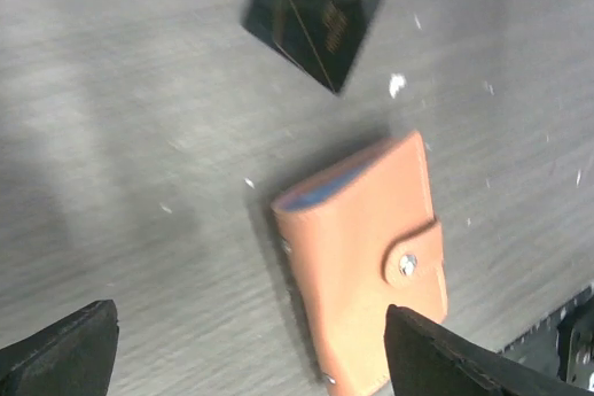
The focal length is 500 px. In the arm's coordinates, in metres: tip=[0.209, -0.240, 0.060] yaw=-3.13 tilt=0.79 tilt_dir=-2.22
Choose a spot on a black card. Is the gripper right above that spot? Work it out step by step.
Black card: pixel (313, 9)
Spot straight below the gripper: (184, 271)
Error right in the image ≈ 0.054 m
Error up in the image ≈ 0.095 m
Image right, in the arm's axes = (cos(yaw), sin(yaw)) = (cos(-3.13), sin(-3.13)) = (-1.000, -0.012)
Image up, in the arm's axes = (-sin(yaw), cos(yaw)) = (0.012, -1.000)
Move = error right × image right + error up × image up = 0.054 × (-1.000, -0.012) + 0.095 × (0.012, -1.000) = (-0.053, -0.096) m
Goal = tip + move = (0.209, -0.240) + (-0.053, -0.096) = (0.156, -0.336) m
Distance to move = √((-0.053)² + (-0.096)²) = 0.110 m
Lined up (within 0.02 m)? 0.110 ≥ 0.02, so no
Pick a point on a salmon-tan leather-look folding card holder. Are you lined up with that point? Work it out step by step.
Salmon-tan leather-look folding card holder: pixel (360, 232)
Spot straight below the gripper: (184, 271)
Error right in the image ≈ 0.068 m
Error up in the image ≈ 0.011 m
Image right, in the arm's axes = (cos(yaw), sin(yaw)) = (cos(-3.13), sin(-3.13)) = (-1.000, -0.012)
Image up, in the arm's axes = (-sin(yaw), cos(yaw)) = (0.012, -1.000)
Move = error right × image right + error up × image up = 0.068 × (-1.000, -0.012) + 0.011 × (0.012, -1.000) = (-0.068, -0.012) m
Goal = tip + move = (0.209, -0.240) + (-0.068, -0.012) = (0.141, -0.252) m
Distance to move = √((-0.068)² + (-0.012)²) = 0.069 m
Lined up (within 0.02 m)? 0.069 ≥ 0.02, so no
